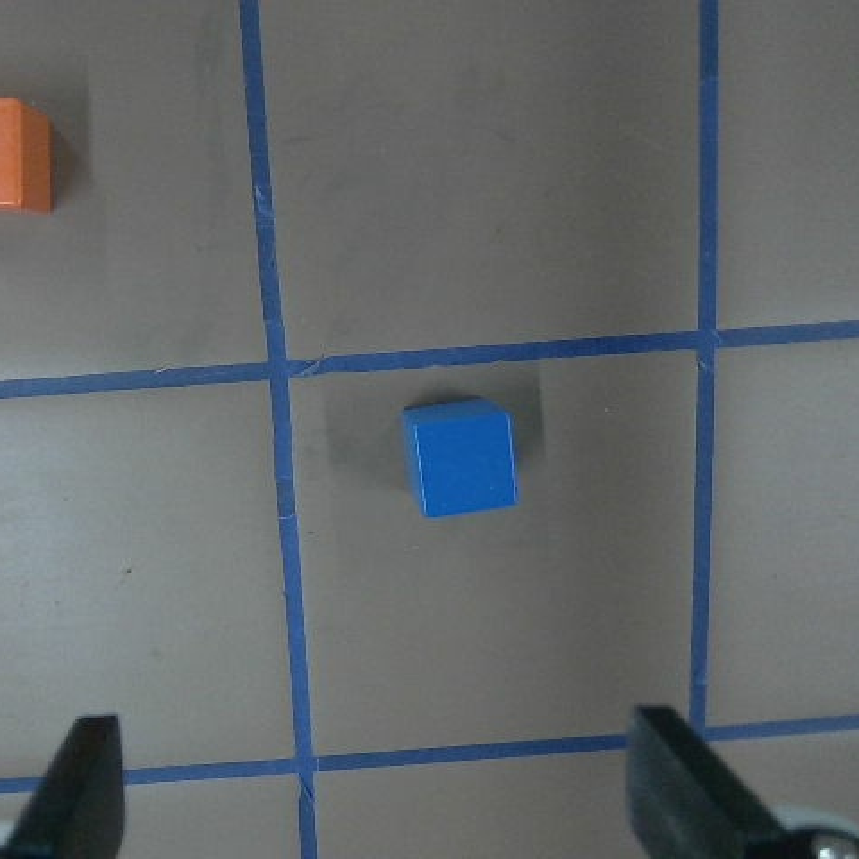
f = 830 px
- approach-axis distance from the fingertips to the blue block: 257 mm.
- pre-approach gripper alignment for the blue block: Right 63 mm and up 18 mm.
